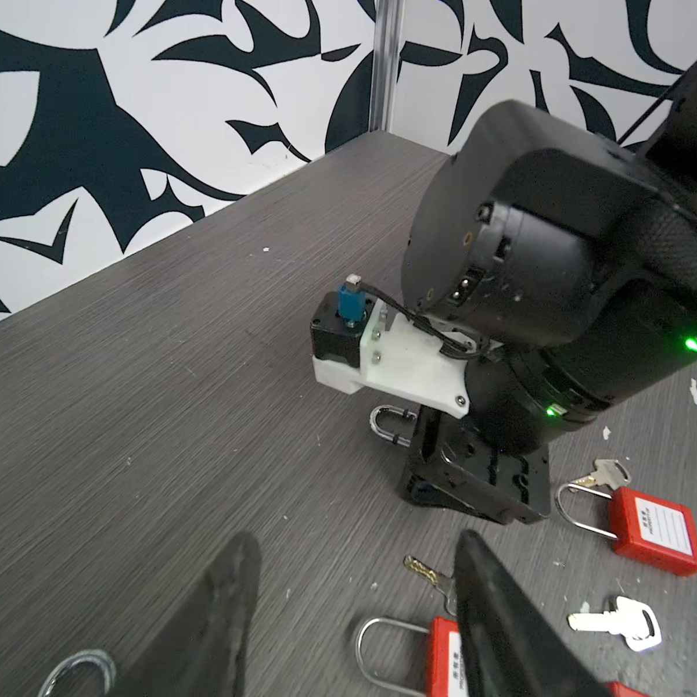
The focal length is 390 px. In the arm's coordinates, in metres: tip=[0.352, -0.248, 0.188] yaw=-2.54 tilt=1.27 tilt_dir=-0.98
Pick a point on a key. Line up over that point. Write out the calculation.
Key: pixel (428, 577)
Where the gripper would land: (341, 677)
Error right in the picture: about 0.056 m
Error up in the picture: about 0.046 m
Picture right, in the arm's axes = (cos(yaw), sin(yaw)) = (cos(-2.54), sin(-2.54)) = (-0.824, -0.566)
Picture up, in the arm's axes = (-sin(yaw), cos(yaw)) = (0.566, -0.824)
Move = error right * picture right + error up * picture up = 0.056 * (-0.824, -0.566) + 0.046 * (0.566, -0.824) = (-0.020, -0.070) m
Goal = tip + move = (0.352, -0.248) + (-0.020, -0.070) = (0.332, -0.318) m
Distance to move = sqrt((-0.020)^2 + (-0.070)^2) = 0.073 m
Lined up before moving (within 0.02 m)? 0.073 >= 0.02, so no
